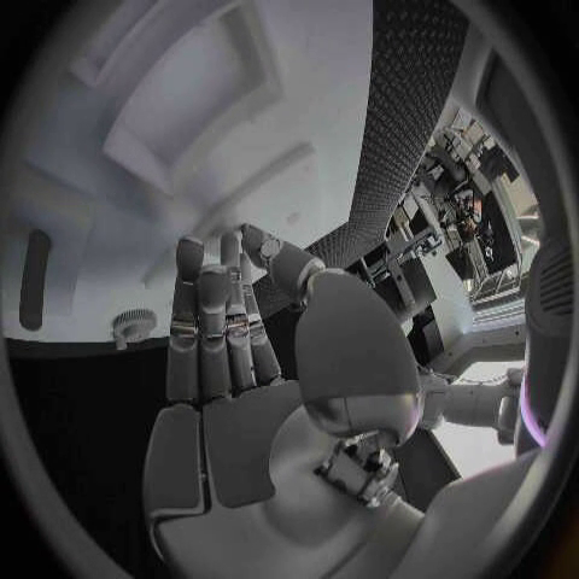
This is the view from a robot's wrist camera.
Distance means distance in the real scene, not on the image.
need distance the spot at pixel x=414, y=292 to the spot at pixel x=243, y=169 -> About 137.4 centimeters
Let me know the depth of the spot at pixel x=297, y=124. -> About 8.2 centimeters
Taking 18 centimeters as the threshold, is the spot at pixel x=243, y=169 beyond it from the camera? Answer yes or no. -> No
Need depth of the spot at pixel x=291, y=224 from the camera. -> About 17.3 centimeters
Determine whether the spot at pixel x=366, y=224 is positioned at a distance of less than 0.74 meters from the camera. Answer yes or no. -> Yes
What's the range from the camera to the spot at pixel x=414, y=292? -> About 101.4 centimeters
